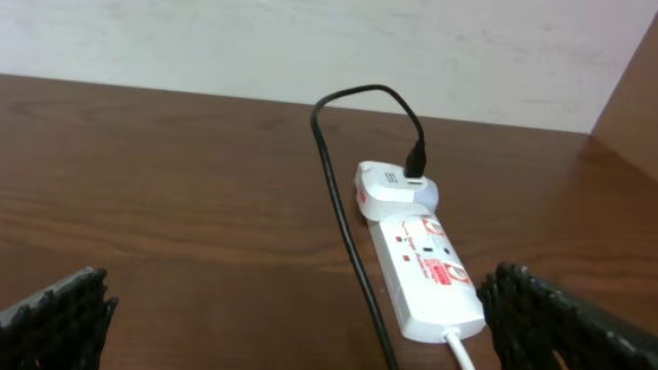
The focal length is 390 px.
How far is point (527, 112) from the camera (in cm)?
62.7
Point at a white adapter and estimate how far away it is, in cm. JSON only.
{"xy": [431, 290], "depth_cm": 27.5}
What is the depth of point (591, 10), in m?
0.546
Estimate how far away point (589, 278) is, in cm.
33.9
